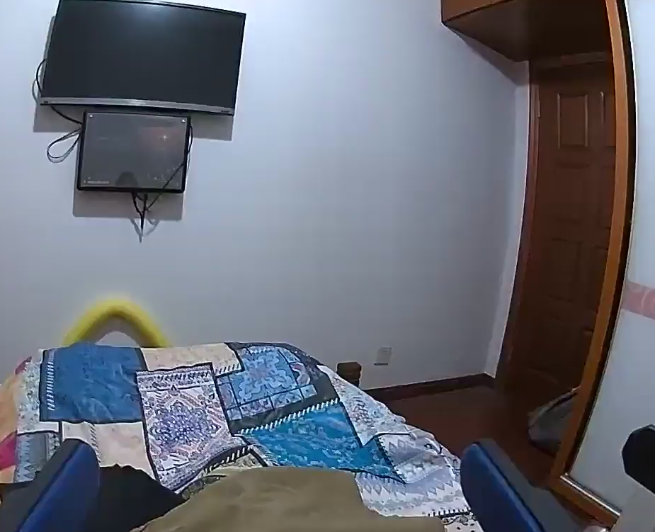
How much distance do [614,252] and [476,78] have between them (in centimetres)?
137.2

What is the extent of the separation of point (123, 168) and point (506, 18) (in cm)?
191.3

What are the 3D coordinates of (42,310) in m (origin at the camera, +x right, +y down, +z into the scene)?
(-1.052, 0.141, 1.363)

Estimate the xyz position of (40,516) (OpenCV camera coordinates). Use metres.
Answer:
(-0.064, 0.055, 0.070)

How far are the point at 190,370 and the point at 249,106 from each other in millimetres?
1153

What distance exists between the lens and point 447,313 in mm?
2359

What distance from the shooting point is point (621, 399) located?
1229mm

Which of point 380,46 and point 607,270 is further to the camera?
point 380,46

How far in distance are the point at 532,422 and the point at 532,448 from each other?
0.125 meters

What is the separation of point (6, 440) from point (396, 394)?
1.961 m

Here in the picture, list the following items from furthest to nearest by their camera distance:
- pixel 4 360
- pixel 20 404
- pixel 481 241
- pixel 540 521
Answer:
pixel 481 241, pixel 4 360, pixel 20 404, pixel 540 521

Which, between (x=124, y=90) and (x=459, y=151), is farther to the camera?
(x=459, y=151)

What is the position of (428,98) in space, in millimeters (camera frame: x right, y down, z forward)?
(520, -856, 2062)

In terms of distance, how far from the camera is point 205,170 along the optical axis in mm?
1601

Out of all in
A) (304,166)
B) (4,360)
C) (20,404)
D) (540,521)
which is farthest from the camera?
(304,166)

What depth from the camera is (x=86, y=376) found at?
75.6 centimetres

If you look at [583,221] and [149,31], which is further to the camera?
[583,221]

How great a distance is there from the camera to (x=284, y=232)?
5.911 feet

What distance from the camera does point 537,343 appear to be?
225.6 centimetres

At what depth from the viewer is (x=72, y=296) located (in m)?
1.416

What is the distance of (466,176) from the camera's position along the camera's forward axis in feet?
7.416

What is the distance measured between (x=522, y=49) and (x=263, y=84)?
5.181 ft

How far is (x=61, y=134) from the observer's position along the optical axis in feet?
4.321
